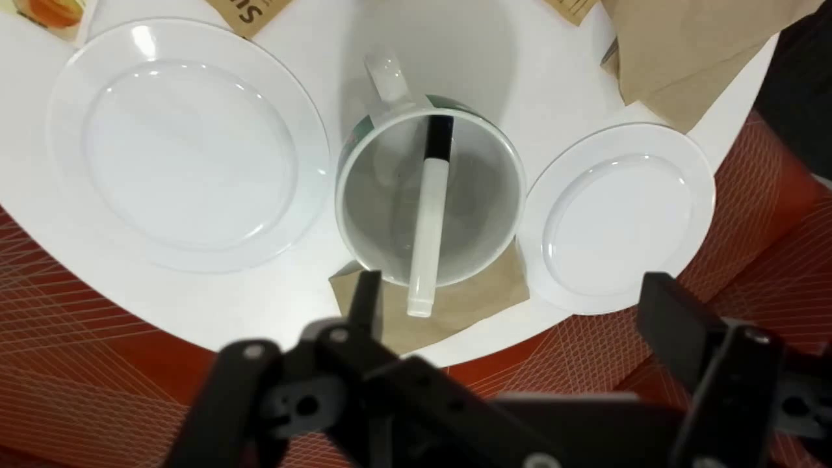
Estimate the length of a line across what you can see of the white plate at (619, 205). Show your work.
True size ≈ 18.4 cm
Opposite edges: (528, 277), (704, 155)
Size in the image = √((704 - 528)² + (277 - 155)²) = 214 px
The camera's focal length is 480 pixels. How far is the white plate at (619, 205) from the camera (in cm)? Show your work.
Depth = focal length × true size / size in the image = 480 × 18.4 / 214 = 41.3 cm
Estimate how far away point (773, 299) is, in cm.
79.6
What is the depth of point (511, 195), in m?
0.316
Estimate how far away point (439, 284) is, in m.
0.325
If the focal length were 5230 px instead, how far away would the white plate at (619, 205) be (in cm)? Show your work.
Depth = focal length × true size / size in the image = 5230 × 18.4 / 214 = 449.7 cm
